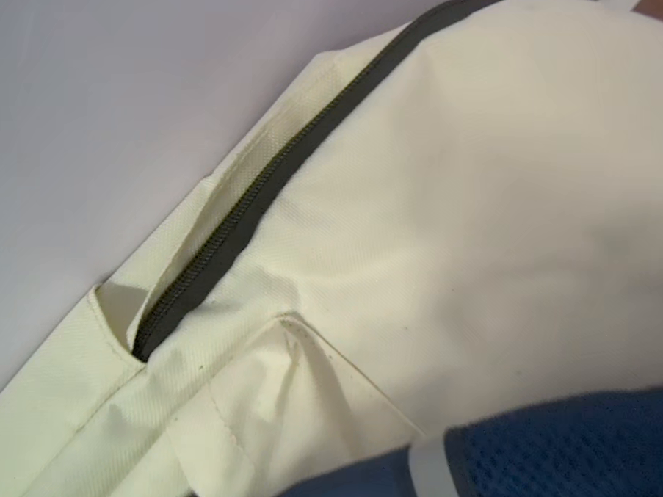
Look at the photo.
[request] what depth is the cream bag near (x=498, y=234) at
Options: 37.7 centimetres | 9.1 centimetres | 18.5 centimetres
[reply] 18.5 centimetres
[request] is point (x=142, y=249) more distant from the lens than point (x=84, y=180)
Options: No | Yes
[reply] Yes
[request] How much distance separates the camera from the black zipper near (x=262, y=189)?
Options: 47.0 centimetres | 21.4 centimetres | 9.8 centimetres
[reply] 21.4 centimetres
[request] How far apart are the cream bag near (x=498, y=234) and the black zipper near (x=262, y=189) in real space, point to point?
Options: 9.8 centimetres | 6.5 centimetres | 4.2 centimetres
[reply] 9.8 centimetres
